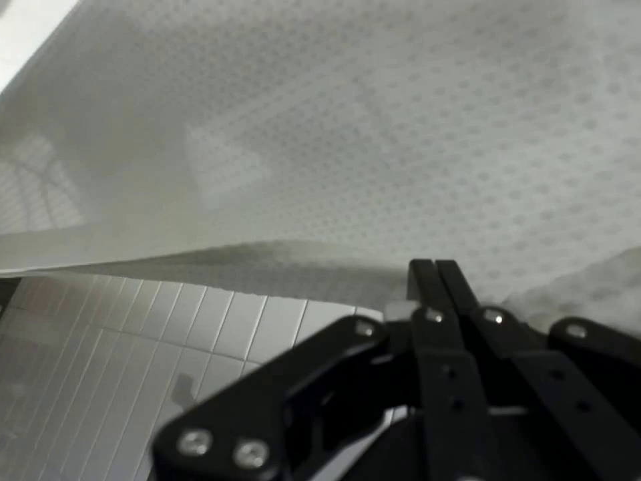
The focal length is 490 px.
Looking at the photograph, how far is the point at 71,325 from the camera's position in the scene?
105.0 centimetres

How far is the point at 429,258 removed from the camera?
0.589ft

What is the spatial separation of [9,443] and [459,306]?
3.826 feet

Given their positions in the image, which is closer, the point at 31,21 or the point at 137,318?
the point at 137,318

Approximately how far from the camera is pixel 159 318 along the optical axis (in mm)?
789

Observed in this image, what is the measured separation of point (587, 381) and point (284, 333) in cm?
48.7

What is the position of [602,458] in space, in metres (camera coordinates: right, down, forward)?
(0.042, 0.033, 0.071)

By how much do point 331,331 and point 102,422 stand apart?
0.788 m

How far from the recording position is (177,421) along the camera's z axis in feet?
0.293

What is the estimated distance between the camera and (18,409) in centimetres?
106.2

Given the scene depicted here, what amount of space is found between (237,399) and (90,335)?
970 mm

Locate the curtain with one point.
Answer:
(320, 147)

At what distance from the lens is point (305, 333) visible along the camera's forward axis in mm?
539

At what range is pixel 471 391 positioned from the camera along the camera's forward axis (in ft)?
0.292

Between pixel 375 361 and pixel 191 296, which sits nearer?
pixel 375 361

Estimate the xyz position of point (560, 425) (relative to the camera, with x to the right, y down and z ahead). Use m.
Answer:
(0.041, 0.031, 0.081)

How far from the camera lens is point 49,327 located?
44.94 inches

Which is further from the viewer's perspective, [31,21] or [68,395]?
[31,21]
